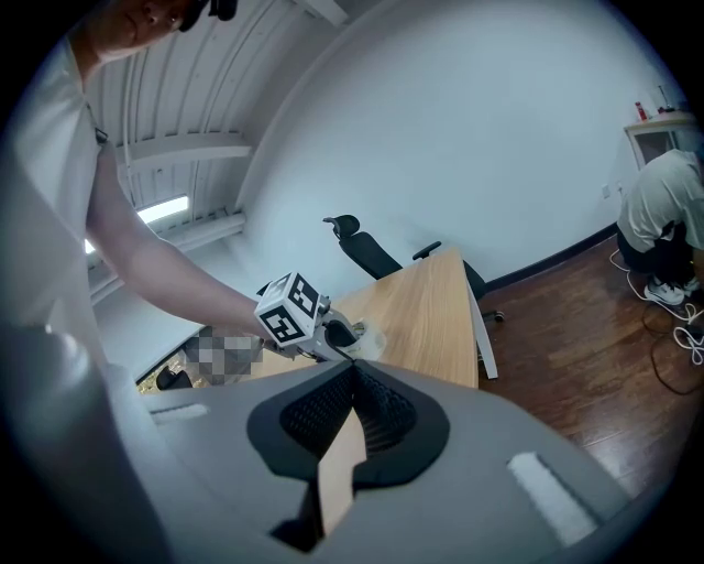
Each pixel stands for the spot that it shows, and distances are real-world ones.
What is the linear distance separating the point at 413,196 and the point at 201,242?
2614mm

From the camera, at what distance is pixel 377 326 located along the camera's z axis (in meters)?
0.40

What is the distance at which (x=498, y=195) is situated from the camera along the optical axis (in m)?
0.87

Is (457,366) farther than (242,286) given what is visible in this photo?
No

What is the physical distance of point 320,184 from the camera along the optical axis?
143.9 cm

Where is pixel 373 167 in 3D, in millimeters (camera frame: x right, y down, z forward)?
(163, -883, 1185)

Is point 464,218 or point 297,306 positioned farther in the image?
point 464,218

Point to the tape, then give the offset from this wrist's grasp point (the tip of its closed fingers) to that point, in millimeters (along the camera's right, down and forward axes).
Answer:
[370,339], offset (39, 60, 189)

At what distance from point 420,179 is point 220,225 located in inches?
96.57

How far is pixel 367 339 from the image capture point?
0.29m

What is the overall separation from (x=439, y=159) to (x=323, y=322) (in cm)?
131.7

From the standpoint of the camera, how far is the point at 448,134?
836mm

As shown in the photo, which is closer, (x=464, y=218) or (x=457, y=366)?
(x=457, y=366)

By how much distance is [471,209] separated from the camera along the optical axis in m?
1.02

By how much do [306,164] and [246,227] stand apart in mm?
1441

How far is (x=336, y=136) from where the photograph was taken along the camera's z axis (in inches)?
45.50

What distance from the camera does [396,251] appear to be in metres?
1.45

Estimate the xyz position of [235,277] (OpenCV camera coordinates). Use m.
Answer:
(-1.899, -0.024, 2.383)
